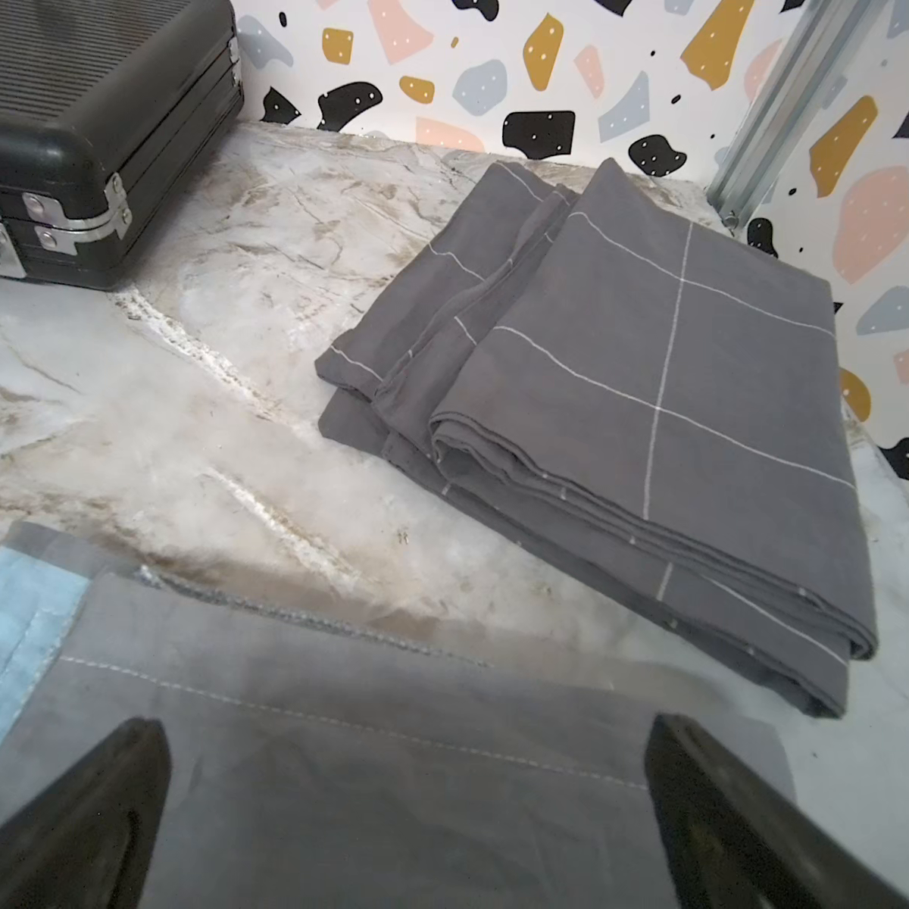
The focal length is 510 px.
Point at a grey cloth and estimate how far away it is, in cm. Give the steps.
Position in the image: (610, 392)
Opposite edges: (411, 264), (860, 522)
Apparent span = sqrt((860 - 411)**2 + (522 - 264)**2) = 518 px
Physical span ~ 21.9 cm
Depth = focal length * physical span / apparent span = 510 * 21.9 / 518 = 21.6 cm
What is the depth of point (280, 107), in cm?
38.8
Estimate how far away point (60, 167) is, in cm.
18.8
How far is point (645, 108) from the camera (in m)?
0.390
